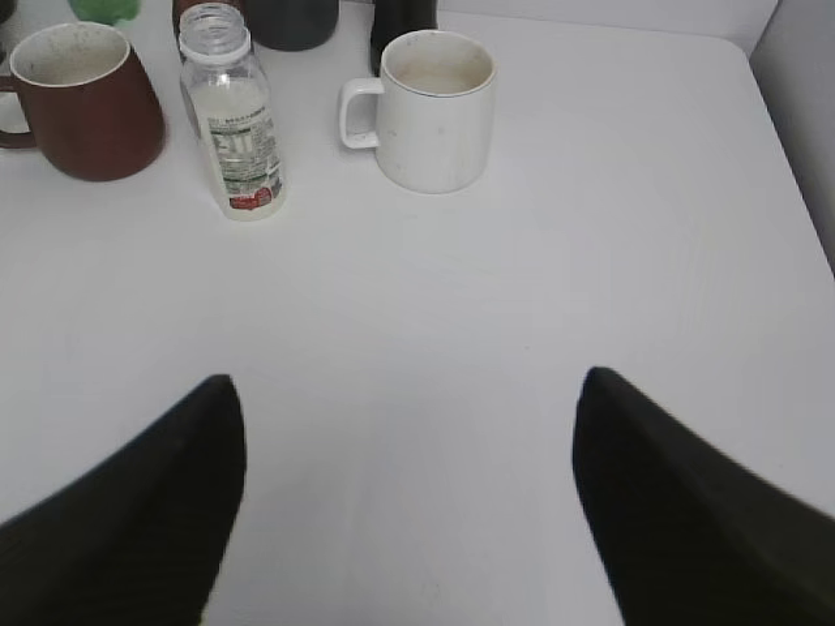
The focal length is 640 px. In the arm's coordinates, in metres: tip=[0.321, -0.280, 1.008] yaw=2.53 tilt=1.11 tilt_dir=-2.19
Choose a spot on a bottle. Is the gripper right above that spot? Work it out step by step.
Bottle: pixel (225, 81)
Where the gripper would land: below the image
Gap right in the image ≈ -0.100 m
Gap up in the image ≈ 0.267 m
Image right, in the arm's axes = (cos(yaw), sin(yaw)) = (cos(2.53), sin(2.53)) = (-0.819, 0.574)
Image up, in the arm's axes = (-sin(yaw), cos(yaw)) = (-0.574, -0.819)
Move = gap right × image right + gap up × image up = -0.100 × (-0.819, 0.574) + 0.267 × (-0.574, -0.819) = (-0.071, -0.276) m
New position = tip + move = (0.321, -0.280) + (-0.071, -0.276) = (0.250, -0.556) m
Length of the move = √((-0.071)² + (-0.276)²) = 0.285 m
Lined up (within 0.02 m)? 0.285 ≥ 0.02, so no
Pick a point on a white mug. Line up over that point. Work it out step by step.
White mug: pixel (424, 149)
Where the gripper would land: below the image
Gap right in the image ≈ 0.017 m
Gap up in the image ≈ 0.305 m
Image right, in the arm's axes = (cos(yaw), sin(yaw)) = (cos(2.53), sin(2.53)) = (-0.819, 0.574)
Image up, in the arm's axes = (-sin(yaw), cos(yaw)) = (-0.574, -0.819)
Move = gap right × image right + gap up × image up = 0.017 × (-0.819, 0.574) + 0.305 × (-0.574, -0.819) = (-0.189, -0.240) m
New position = tip + move = (0.321, -0.280) + (-0.189, -0.240) = (0.132, -0.520) m
Length of the move = √((-0.189)² + (-0.240)²) = 0.305 m
Already lined up (within 0.02 m)? 0.305 ≥ 0.02, so no
